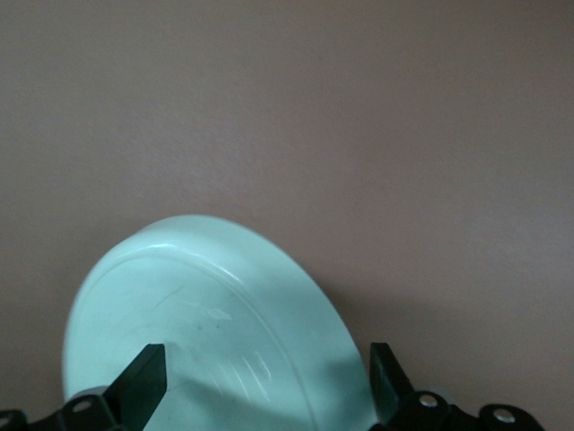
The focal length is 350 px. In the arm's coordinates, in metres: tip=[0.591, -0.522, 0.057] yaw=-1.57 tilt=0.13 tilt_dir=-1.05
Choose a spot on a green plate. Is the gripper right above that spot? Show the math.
Green plate: pixel (214, 314)
Spot straight below the gripper: (267, 350)
Offset right in the image ≈ -0.022 m
Offset up in the image ≈ 0.023 m
Image right, in the arm's axes = (cos(yaw), sin(yaw)) = (cos(-1.57), sin(-1.57)) = (0.001, -1.000)
Image up, in the arm's axes = (-sin(yaw), cos(yaw)) = (1.000, 0.001)
Move = offset right × image right + offset up × image up = -0.022 × (0.001, -1.000) + 0.023 × (1.000, 0.001) = (0.023, 0.022) m
Target = tip + move = (0.591, -0.522) + (0.023, 0.022) = (0.614, -0.500) m
Distance to move = √(0.023² + 0.022²) = 0.032 m
Lined up (within 0.02 m)? 0.032 ≥ 0.02, so no
